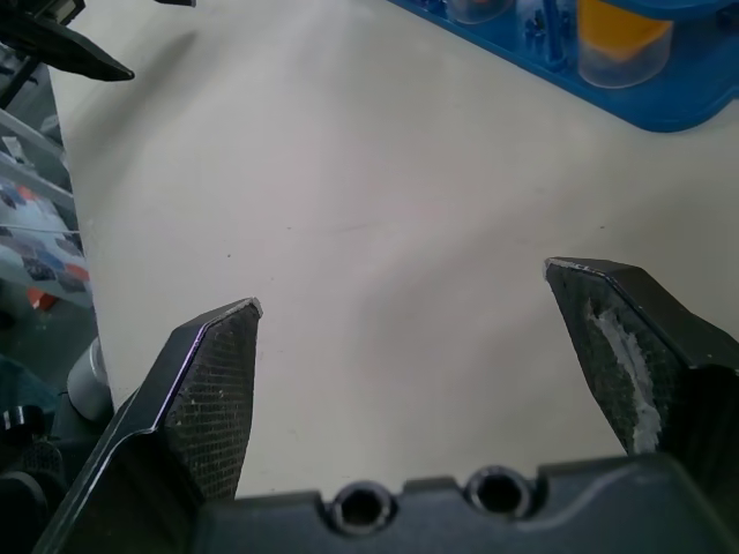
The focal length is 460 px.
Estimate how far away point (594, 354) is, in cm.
8.3
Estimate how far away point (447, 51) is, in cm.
20.4
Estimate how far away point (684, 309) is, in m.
0.067
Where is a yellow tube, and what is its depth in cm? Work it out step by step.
Location: (624, 40)
Edges: (579, 41), (669, 54)
Size in pixels = sqrt((669 - 579)^2 + (54 - 41)^2) = 91 px
True size ≈ 2.7 cm
Distance = focal length * true size / size in pixels = 460 * 2.7 / 91 = 13.6 cm
